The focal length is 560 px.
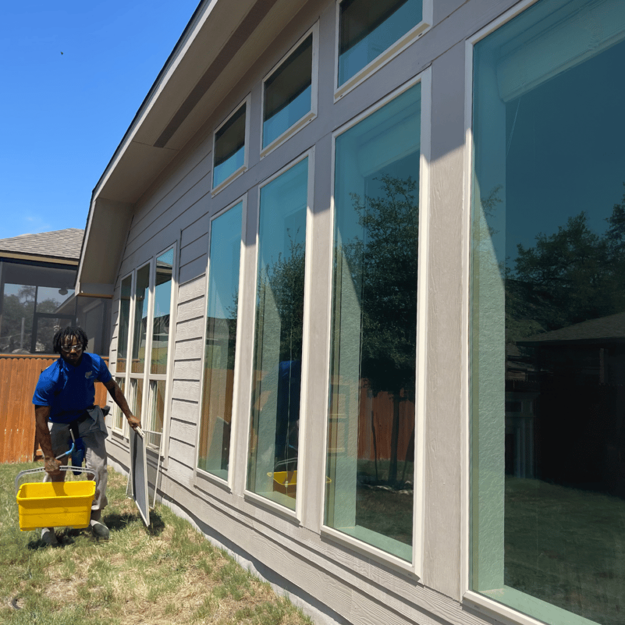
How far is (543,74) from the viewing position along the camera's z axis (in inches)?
85.0

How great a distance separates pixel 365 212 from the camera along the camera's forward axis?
3.13m

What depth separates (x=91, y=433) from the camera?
4.95m

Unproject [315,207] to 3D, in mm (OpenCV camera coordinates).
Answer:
(22, -671, 3600)

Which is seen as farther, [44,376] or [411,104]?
[44,376]

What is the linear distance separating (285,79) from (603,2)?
273 cm

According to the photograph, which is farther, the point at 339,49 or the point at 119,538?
the point at 119,538

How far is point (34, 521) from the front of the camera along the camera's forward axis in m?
4.17

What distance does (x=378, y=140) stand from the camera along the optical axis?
3.08 m

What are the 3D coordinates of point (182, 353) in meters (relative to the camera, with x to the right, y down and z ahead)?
(-1.38, 0.44, 5.96)

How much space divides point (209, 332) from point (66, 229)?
44.2 ft

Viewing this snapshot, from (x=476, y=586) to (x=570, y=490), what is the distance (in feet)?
1.89

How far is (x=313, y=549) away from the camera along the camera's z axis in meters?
3.26

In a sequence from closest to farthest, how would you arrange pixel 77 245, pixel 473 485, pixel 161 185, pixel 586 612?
pixel 586 612, pixel 473 485, pixel 161 185, pixel 77 245

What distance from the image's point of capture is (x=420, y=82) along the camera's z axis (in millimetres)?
2746

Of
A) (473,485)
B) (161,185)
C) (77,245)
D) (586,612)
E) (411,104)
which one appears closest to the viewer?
(586,612)

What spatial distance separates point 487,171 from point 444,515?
57.2 inches

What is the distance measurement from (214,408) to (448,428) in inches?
118

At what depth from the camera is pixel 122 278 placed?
9.44 metres

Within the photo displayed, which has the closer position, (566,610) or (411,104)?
(566,610)

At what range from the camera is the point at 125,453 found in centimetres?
794

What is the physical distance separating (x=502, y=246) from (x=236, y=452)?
116 inches

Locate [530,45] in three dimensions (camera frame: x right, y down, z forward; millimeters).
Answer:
(863, -1056, 2219)
